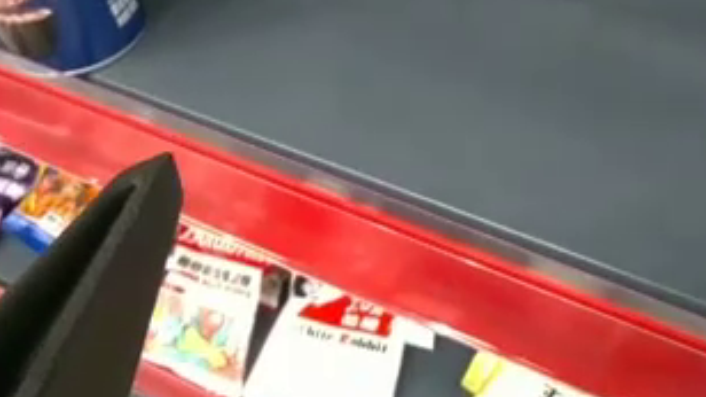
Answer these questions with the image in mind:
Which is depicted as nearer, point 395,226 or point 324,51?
point 395,226

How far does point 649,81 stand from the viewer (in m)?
0.311

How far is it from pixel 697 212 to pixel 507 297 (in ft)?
0.251

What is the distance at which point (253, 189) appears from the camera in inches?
12.09

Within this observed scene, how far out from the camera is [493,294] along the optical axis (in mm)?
270

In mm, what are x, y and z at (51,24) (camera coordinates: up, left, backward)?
(71, 122, -318)

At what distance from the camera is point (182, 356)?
2.363 ft

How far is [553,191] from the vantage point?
0.921 feet

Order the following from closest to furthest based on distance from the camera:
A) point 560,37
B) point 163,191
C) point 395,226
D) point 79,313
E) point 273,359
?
point 79,313
point 163,191
point 395,226
point 560,37
point 273,359

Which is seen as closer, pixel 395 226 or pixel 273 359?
pixel 395 226

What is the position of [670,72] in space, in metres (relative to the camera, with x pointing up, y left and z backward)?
(0.054, -0.135, -0.313)

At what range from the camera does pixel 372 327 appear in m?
0.676

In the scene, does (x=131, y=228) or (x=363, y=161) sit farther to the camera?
(x=363, y=161)

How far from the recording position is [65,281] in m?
0.098

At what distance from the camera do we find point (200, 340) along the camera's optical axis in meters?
0.720

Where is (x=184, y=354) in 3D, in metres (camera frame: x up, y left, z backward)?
(-0.146, 0.156, -0.721)

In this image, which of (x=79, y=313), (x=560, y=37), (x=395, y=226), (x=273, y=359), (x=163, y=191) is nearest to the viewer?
(x=79, y=313)

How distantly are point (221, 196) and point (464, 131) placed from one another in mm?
103

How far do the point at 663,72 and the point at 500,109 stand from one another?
0.073 m

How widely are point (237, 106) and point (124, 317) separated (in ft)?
0.751

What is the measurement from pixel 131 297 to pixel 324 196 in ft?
0.613

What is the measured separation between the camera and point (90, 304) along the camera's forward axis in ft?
0.307

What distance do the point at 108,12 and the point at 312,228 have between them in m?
0.129
